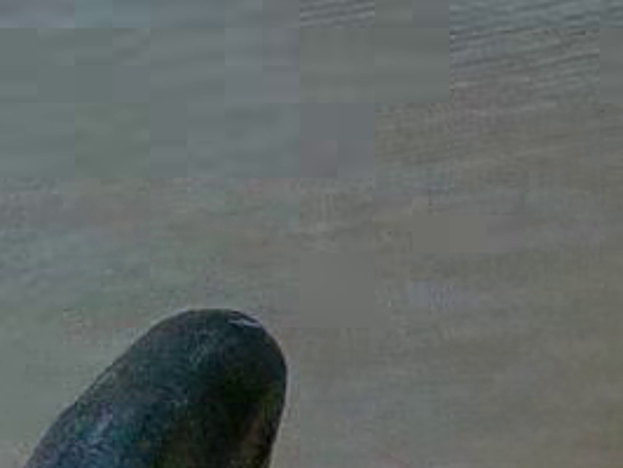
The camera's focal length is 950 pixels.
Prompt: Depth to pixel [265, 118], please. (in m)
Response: Pixel [265, 118] sits about 0.179 metres away.

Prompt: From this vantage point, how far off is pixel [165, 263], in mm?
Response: Estimated at 192 millimetres.

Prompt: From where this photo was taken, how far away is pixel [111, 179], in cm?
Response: Maybe 18.4 centimetres.

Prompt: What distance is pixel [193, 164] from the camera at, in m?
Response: Roughly 0.183 metres.

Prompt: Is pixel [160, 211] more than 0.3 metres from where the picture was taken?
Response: no

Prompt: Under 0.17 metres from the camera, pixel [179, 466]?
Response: yes

